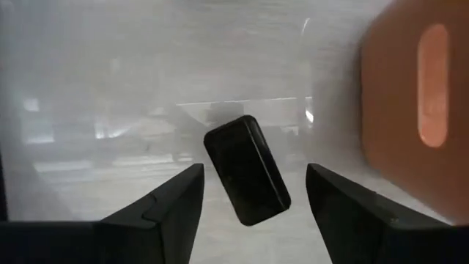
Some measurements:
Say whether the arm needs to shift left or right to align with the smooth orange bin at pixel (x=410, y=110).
right
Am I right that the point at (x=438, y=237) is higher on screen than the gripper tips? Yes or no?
no
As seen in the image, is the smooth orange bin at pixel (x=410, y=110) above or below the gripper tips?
above
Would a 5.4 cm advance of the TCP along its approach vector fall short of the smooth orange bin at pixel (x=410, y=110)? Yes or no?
no
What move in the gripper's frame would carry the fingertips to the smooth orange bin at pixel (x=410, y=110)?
9.2 cm right, 2.1 cm up, 3.8 cm forward
